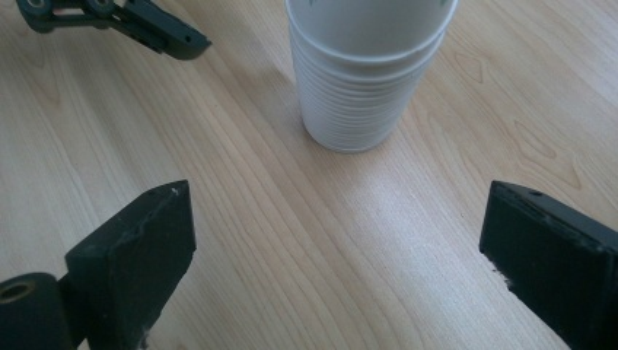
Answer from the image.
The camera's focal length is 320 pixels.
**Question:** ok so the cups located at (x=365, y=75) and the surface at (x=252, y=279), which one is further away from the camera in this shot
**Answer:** The surface at (x=252, y=279)

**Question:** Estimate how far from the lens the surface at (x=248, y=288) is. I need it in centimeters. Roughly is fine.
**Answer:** 21 cm

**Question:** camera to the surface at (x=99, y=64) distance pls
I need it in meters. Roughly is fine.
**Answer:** 0.26 m

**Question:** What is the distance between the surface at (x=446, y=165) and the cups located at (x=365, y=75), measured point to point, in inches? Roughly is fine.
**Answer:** 5 in

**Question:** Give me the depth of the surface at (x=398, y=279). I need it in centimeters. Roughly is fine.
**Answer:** 21 cm

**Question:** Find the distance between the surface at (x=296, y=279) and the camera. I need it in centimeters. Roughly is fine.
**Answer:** 21 cm

